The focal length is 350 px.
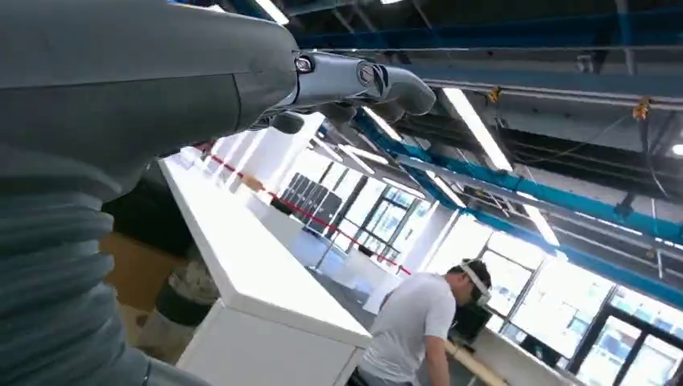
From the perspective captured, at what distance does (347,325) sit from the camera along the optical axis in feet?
1.338
